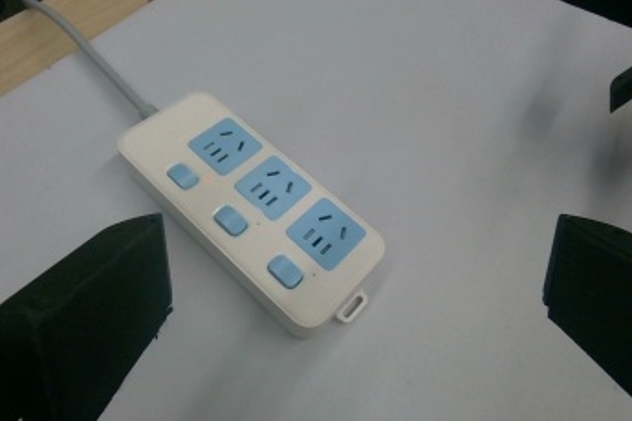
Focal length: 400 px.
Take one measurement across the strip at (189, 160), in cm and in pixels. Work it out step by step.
Real size ≈ 7.3 cm
Endpoints: (157, 199), (230, 112)
Size in pixels = √((230 - 157)² + (199 - 112)²) = 114 px
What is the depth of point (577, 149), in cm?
32.4
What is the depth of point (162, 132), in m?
0.245
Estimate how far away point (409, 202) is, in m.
0.276
